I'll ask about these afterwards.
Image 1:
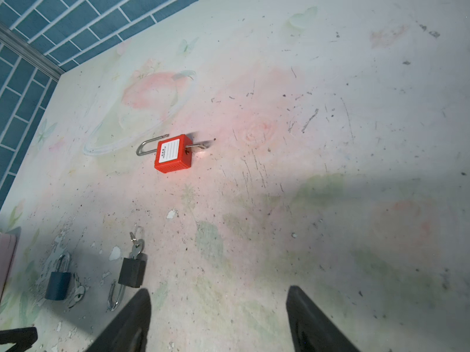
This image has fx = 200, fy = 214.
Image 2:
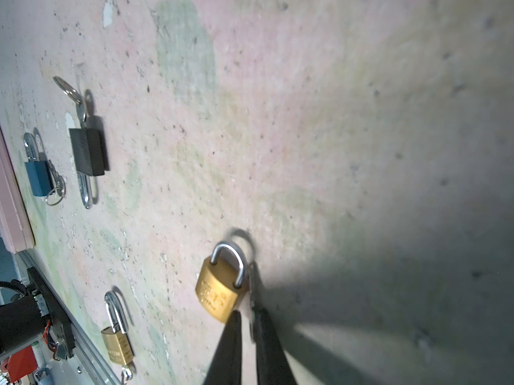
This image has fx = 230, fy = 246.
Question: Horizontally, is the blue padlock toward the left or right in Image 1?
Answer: Left

